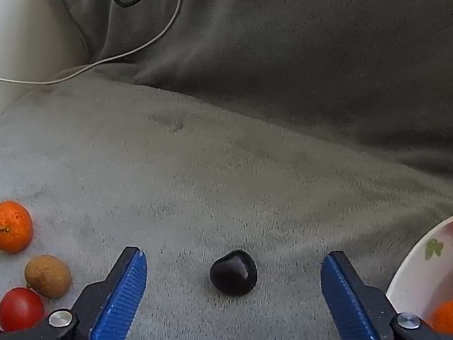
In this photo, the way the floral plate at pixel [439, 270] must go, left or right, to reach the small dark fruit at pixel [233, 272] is left.
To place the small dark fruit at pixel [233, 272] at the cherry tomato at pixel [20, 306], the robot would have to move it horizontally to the left in the image.
